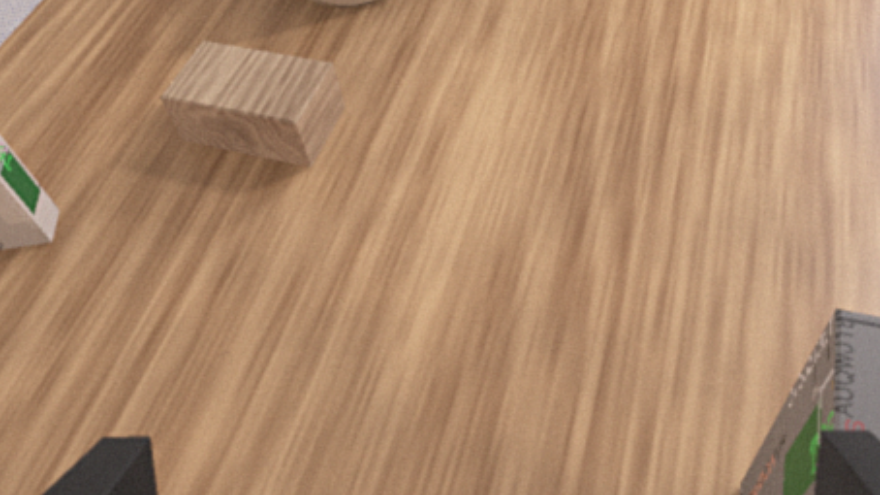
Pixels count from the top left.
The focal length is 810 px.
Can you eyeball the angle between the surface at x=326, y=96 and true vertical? 1 degree.
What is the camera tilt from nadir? 35 degrees.
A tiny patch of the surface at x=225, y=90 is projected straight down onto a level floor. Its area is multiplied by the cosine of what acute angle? 0 degrees.
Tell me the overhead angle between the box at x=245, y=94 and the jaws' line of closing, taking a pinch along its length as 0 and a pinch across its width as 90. 18 degrees.
